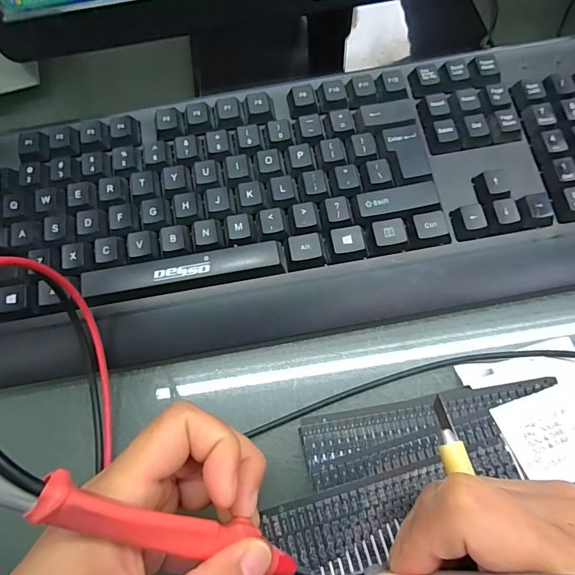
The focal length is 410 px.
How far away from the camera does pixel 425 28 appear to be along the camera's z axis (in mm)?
471

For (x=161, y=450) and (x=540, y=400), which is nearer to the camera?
(x=161, y=450)

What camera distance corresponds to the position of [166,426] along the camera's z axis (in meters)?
0.154

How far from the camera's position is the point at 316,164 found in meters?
0.247

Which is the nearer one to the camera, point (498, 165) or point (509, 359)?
point (509, 359)

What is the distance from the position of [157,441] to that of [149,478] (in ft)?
0.042

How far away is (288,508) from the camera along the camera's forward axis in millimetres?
194

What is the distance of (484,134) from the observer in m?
0.250

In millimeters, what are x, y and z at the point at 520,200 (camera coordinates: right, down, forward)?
(134, -50, 238)

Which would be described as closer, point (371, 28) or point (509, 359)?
point (509, 359)

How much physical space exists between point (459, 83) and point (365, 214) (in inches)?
4.24

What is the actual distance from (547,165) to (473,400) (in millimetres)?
149

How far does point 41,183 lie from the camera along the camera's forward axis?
0.250 metres

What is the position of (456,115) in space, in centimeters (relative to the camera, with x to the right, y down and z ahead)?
(10.3, -10.5, 25.2)

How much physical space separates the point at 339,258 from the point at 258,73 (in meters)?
0.190

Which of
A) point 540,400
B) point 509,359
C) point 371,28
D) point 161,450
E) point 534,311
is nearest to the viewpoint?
point 161,450

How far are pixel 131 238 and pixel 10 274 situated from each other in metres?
0.071

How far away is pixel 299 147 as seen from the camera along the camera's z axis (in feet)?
0.818

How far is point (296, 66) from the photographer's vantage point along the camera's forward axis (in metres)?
0.333

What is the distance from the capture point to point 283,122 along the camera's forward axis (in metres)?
0.254

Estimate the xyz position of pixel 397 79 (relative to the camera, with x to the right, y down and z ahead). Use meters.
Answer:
(0.069, -0.131, 0.261)

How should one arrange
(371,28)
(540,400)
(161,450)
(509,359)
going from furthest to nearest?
(371,28) → (509,359) → (540,400) → (161,450)

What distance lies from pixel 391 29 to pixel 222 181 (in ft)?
1.218
